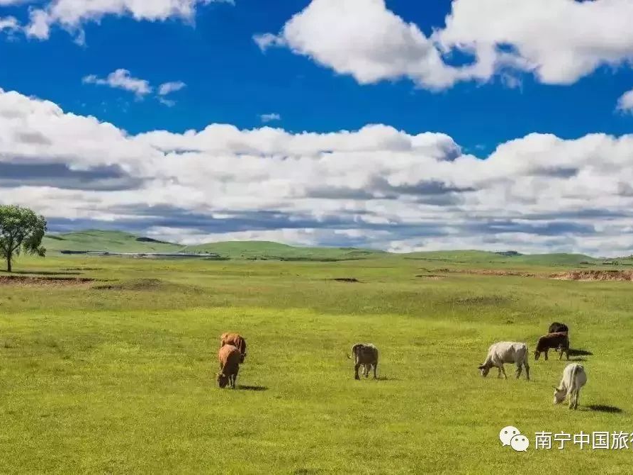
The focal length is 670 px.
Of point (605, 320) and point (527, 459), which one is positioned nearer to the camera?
point (527, 459)

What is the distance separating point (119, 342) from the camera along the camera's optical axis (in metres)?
44.5

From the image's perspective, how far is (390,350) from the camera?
44921 mm

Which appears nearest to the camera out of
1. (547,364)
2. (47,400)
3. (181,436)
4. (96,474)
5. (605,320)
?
(96,474)

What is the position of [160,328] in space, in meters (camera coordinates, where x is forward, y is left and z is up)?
(52.33, 12.24, -7.16)

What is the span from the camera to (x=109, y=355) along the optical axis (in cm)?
3933

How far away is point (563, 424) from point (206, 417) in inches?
505

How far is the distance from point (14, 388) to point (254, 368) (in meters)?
12.4

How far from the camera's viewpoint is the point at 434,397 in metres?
28.5

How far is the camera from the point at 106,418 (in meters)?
24.0

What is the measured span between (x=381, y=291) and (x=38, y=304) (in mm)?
37992

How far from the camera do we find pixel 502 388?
30.8 metres

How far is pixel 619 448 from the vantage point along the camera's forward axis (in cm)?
2129

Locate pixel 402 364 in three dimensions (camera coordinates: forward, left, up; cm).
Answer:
(3880, -497, -738)

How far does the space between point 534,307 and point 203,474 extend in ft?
177

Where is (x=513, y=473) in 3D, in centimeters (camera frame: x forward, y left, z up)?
(1866, -549, -657)

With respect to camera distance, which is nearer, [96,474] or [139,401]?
[96,474]

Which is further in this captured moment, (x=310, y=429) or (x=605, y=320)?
(x=605, y=320)

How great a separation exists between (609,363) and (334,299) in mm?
39037

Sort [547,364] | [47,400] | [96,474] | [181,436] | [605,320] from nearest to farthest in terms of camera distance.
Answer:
[96,474]
[181,436]
[47,400]
[547,364]
[605,320]

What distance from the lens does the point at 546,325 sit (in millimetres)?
57587

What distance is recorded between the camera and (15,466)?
1872cm

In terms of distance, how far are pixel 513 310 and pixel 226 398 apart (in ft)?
147
